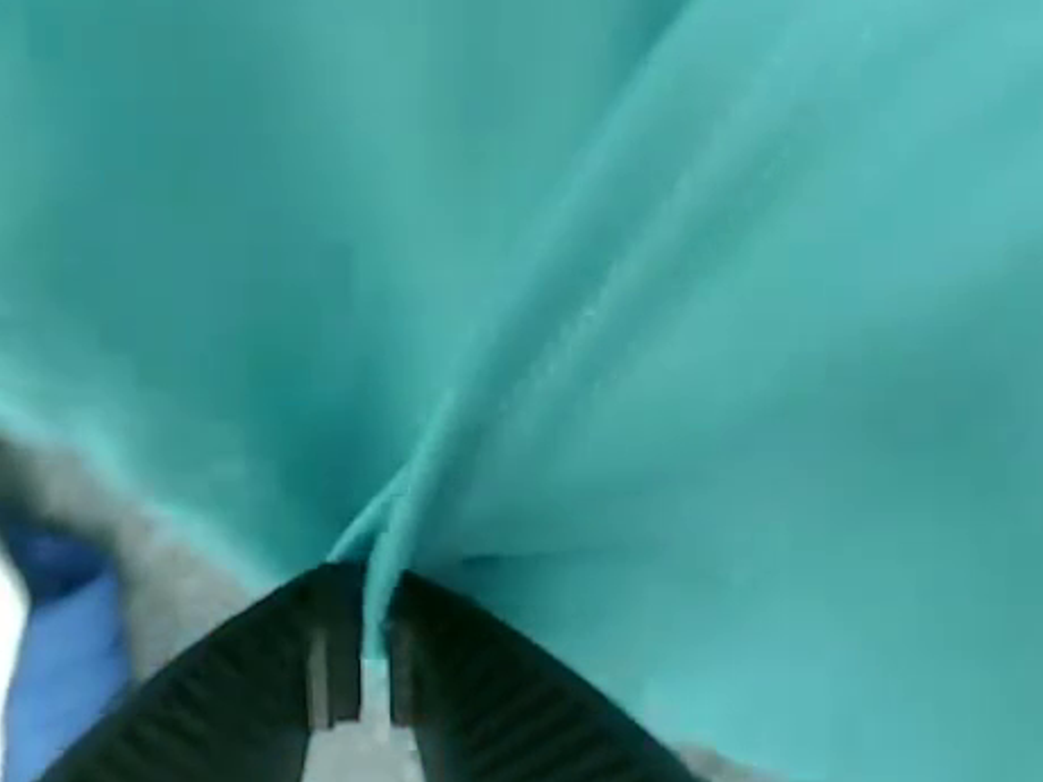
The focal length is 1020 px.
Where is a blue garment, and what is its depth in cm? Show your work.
Position in the image: (71, 674)
Endpoints: (20, 661), (129, 660)
Span in the image = √((129 − 20)² + (661 − 660)²) = 109 px
Physical span ≈ 1.4 cm
Distance from the camera = focal length × physical span ÷ span in the image = 1020 × 1.4 ÷ 109 = 13.1 cm
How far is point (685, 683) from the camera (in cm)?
13.9
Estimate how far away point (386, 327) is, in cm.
12.4
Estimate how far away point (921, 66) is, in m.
0.11
